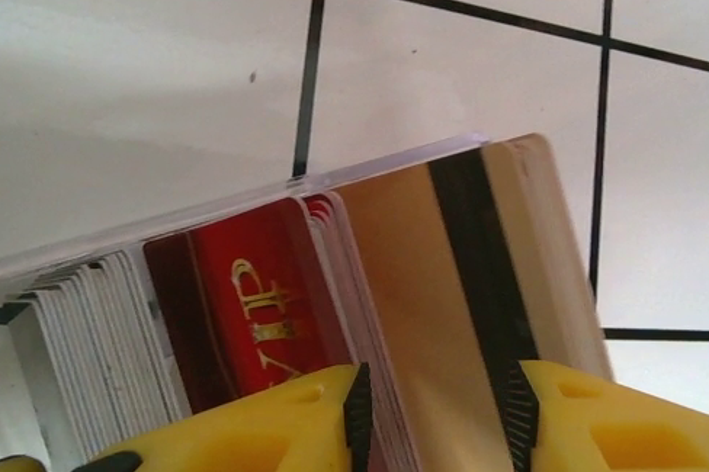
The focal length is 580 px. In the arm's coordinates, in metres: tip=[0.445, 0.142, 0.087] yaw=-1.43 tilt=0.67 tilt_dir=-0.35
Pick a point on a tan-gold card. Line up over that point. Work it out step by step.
Tan-gold card: pixel (458, 263)
Where the gripper would land: (417, 378)
Gap right in the picture ≈ 0.006 m
Gap up in the picture ≈ 0.021 m
Picture right, in the arm's axes = (cos(yaw), sin(yaw)) = (cos(-1.43), sin(-1.43)) = (0.140, -0.990)
Picture up, in the arm's axes = (-sin(yaw), cos(yaw)) = (0.990, 0.140)
Move = gap right × picture right + gap up × picture up = 0.006 × (0.140, -0.990) + 0.021 × (0.990, 0.140) = (0.022, -0.003) m
New position = tip + move = (0.445, 0.142) + (0.022, -0.003) = (0.467, 0.139) m
Distance to move = √(0.022² + (-0.003)²) = 0.022 m
Lined up before the move (within 0.02 m)? 0.022 ≥ 0.02, so no
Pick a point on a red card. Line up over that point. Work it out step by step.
Red card: pixel (247, 299)
Where the gripper would land: (417, 378)
Gap right in the picture ≈ -0.030 m
Gap up in the picture ≈ 0.015 m
Picture right, in the arm's axes = (cos(yaw), sin(yaw)) = (cos(-1.43), sin(-1.43)) = (0.140, -0.990)
Picture up, in the arm's axes = (-sin(yaw), cos(yaw)) = (0.990, 0.140)
Move = gap right × picture right + gap up × picture up = -0.030 × (0.140, -0.990) + 0.015 × (0.990, 0.140) = (0.011, 0.032) m
New position = tip + move = (0.445, 0.142) + (0.011, 0.032) = (0.456, 0.174) m
Distance to move = √(0.011² + 0.032²) = 0.034 m
Lined up before the move (within 0.02 m)? 0.034 ≥ 0.02, so no
